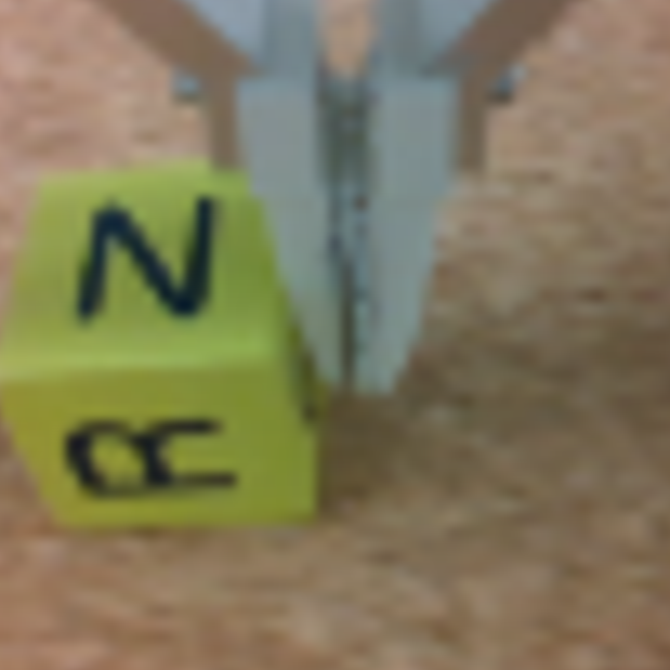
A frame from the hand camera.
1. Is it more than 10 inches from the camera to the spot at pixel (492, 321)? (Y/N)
N.
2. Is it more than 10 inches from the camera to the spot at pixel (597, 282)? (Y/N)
N.
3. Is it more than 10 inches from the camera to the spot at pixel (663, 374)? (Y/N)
N.
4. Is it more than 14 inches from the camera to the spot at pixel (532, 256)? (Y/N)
N.
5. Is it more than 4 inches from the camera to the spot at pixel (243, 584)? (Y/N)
Y.
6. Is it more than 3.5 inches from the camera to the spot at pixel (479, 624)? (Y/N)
Y.
